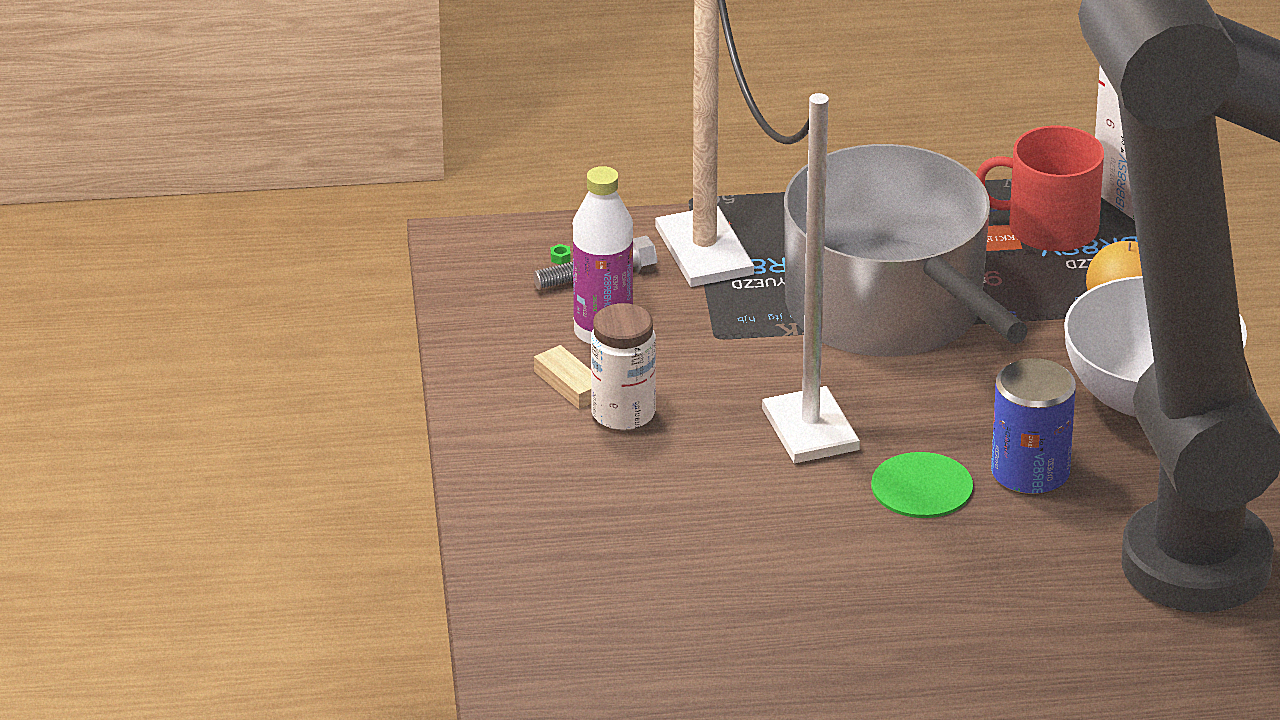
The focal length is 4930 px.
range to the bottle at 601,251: 4.73 m
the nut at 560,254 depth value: 4.91 m
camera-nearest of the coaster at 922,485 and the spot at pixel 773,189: the coaster at 922,485
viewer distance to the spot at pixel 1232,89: 4.14 m
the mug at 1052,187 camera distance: 4.88 m
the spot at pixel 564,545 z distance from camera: 4.55 m
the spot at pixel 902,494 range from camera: 4.61 m
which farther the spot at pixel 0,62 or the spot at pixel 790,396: the spot at pixel 0,62
